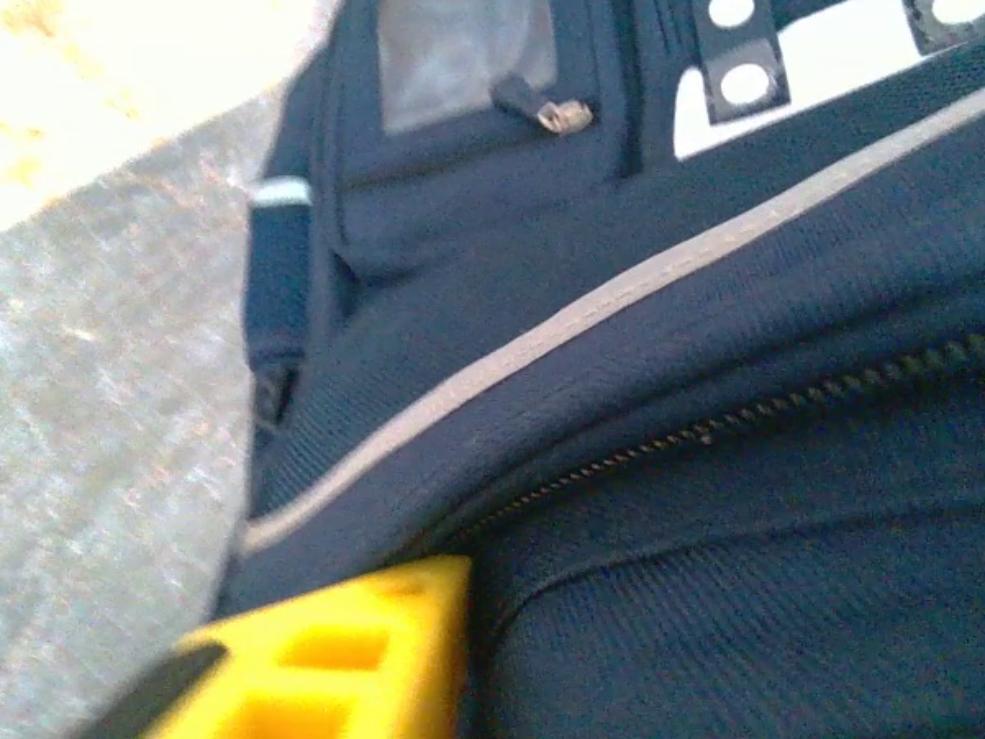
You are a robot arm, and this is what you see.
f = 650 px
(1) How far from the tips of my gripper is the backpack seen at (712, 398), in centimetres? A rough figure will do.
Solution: The fingertips are 4 centimetres from the backpack seen at (712, 398).
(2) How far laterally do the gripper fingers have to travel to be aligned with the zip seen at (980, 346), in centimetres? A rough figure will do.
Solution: 5 centimetres to the right.
